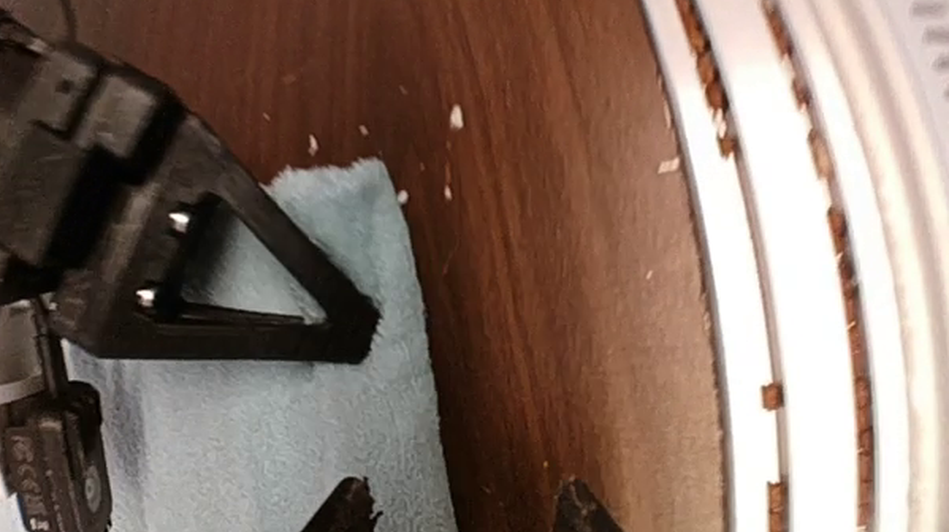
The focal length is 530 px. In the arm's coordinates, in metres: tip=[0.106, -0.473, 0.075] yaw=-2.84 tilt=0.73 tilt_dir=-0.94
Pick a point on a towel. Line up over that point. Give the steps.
Towel: pixel (228, 452)
Where the gripper would land: (515, 459)
Gap right in the picture ≈ -0.093 m
Gap up in the picture ≈ -0.005 m
Picture right, in the arm's axes = (cos(yaw), sin(yaw)) = (cos(-2.84), sin(-2.84)) = (-0.955, -0.297)
Picture up, in the arm's axes = (-sin(yaw), cos(yaw)) = (0.297, -0.955)
Move = gap right × picture right + gap up × picture up = -0.093 × (-0.955, -0.297) + (-0.005) × (0.297, -0.955) = (0.087, 0.032) m
Goal = tip + move = (0.106, -0.473) + (0.087, 0.032) = (0.193, -0.441) m
Distance to move = √(0.087² + 0.032²) = 0.093 m
Lined up before the move (within 0.02 m)? 0.093 ≥ 0.02, so no
